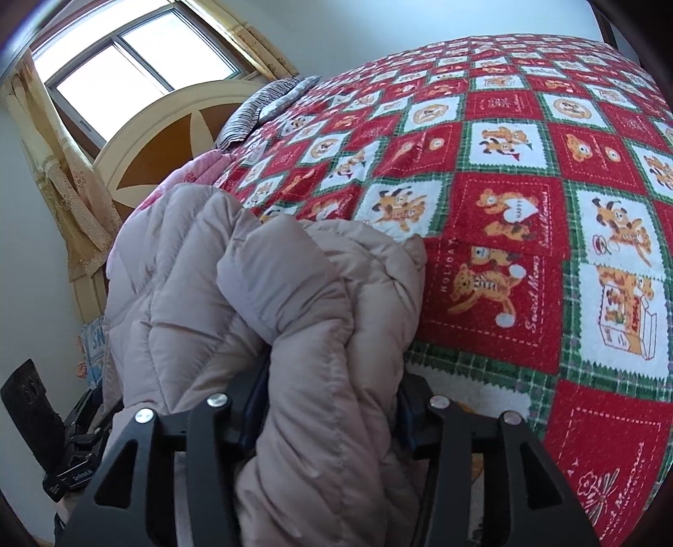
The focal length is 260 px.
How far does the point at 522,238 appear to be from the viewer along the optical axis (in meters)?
0.13

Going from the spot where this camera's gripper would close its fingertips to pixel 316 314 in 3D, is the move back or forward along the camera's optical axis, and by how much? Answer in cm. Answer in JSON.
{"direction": "back", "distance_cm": 3.9}

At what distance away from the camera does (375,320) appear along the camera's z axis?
0.309 feet

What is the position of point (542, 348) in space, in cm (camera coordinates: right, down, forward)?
(10.6, 3.0, 9.3)

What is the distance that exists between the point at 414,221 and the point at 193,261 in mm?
156

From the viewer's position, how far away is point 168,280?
0.12m

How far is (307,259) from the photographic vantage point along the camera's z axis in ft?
0.31

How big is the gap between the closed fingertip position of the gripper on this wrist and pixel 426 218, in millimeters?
126

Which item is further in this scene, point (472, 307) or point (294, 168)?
point (294, 168)

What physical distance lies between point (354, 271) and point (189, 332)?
0.08 metres

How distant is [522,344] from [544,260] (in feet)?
0.18

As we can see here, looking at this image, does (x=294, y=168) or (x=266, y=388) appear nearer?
(x=266, y=388)

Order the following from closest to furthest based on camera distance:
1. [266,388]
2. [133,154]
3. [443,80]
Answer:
[266,388] → [443,80] → [133,154]

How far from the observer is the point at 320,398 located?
0.237 feet

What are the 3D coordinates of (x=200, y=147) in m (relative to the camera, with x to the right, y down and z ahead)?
(-0.700, -0.765, 1.138)

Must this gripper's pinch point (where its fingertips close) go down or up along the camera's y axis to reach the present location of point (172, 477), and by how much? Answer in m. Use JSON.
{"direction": "down", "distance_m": 0.023}

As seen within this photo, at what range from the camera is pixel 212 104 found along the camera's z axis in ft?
3.62

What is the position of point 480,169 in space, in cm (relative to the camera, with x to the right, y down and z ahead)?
(12.7, -9.9, 17.3)

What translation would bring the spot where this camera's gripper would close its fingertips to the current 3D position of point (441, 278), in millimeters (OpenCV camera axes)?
(68, -42, 19)

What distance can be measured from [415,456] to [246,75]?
2.10 meters

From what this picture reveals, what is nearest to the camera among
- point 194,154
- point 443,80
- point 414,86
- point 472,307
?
point 472,307

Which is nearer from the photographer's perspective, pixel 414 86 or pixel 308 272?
pixel 308 272

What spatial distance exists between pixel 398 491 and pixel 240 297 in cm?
9.5

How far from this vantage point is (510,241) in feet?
0.43

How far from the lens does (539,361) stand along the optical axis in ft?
0.30

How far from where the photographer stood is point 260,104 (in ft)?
3.35

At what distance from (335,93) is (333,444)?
0.86m
